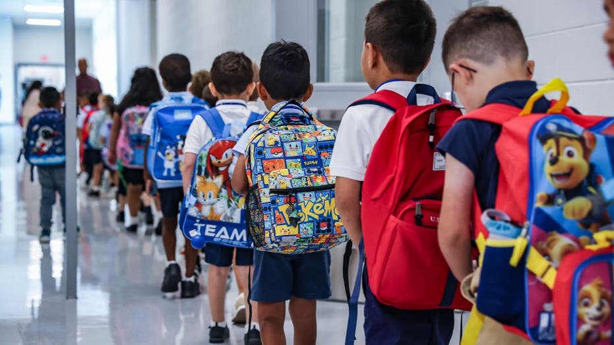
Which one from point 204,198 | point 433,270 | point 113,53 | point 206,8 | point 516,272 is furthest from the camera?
point 113,53

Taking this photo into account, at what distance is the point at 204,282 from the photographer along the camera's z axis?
472 cm

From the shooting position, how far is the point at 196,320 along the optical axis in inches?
149

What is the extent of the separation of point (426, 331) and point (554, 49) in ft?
5.73

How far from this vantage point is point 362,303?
4004mm

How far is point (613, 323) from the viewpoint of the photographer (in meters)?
1.13

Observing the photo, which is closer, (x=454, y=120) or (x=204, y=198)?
(x=454, y=120)

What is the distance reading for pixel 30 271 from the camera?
5047 millimetres

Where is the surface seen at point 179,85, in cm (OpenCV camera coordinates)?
(-78, -53, 434)

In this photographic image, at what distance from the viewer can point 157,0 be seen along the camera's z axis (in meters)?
11.8

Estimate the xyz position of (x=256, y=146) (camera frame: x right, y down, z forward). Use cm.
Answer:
(-16, -9, 231)

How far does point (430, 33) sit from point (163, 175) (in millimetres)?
2579

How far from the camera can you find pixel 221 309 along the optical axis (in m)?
3.37

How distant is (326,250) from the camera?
2516 mm

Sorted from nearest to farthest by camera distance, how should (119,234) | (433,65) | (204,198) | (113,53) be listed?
1. (204,198)
2. (433,65)
3. (119,234)
4. (113,53)

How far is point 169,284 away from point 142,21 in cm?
938

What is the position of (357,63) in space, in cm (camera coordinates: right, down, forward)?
(30, -65, 426)

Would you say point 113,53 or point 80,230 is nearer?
point 80,230

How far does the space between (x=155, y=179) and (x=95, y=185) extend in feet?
17.8

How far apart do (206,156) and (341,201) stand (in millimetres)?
1379

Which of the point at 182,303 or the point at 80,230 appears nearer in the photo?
the point at 182,303

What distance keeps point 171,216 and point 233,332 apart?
1002mm

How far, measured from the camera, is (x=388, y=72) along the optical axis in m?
1.87
